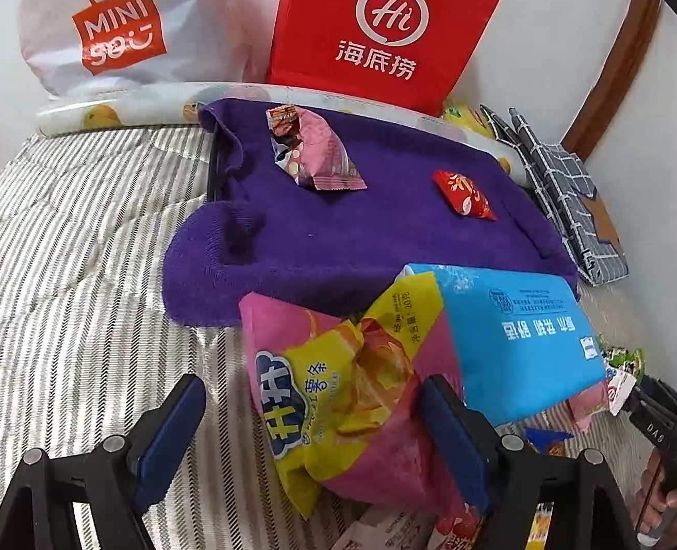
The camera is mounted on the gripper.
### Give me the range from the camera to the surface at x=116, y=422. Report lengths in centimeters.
10.9 centimeters

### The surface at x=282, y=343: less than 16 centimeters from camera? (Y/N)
Y

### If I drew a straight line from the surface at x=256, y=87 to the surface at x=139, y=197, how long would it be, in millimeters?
155 millimeters

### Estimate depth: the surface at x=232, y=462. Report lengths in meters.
0.118 meters

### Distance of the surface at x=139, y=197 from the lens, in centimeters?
19.6 centimeters

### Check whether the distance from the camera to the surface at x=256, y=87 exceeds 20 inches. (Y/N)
N

